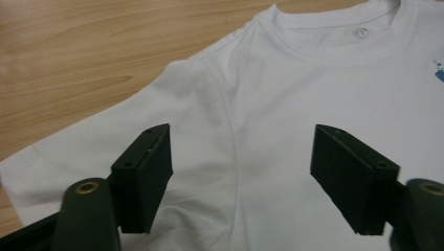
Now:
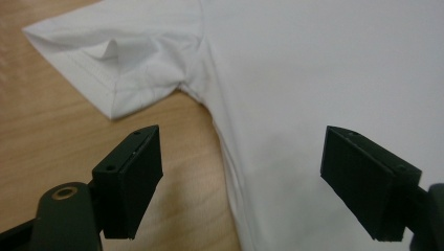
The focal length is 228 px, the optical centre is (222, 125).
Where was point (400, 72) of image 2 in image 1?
hidden
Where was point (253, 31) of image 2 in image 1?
[262, 115]
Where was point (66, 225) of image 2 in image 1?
on the gripper
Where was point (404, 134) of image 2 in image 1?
out of view
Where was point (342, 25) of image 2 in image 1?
[358, 117]
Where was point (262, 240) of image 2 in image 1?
out of view
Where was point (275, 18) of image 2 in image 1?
[287, 99]
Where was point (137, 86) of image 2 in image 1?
hidden
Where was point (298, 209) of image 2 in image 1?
out of view
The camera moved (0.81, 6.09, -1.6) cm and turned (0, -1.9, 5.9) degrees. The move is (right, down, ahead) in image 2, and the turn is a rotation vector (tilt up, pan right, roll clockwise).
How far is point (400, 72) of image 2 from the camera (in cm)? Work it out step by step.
In image 1: hidden, so can't triangulate
Estimated depth ≈ 15.0 cm
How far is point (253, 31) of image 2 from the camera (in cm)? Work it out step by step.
In image 1: (262, 115)
Lens distortion: small
With the camera's turn undone = (262, 115) rotated by (0, 1.9, -5.9) degrees = (269, 110)
Shift in y = 110 − 31 = 79 px
Pixels from centre = 110 − 125 = -15 px
Depth = (focal length × move down − pixels from centre × move ahead) / shift = (228 × 6.09 − (-15) × (-1.6)) / 79 = (1388.52 − 24) / 79 = 1364.52 / 79 = 17.3 cm
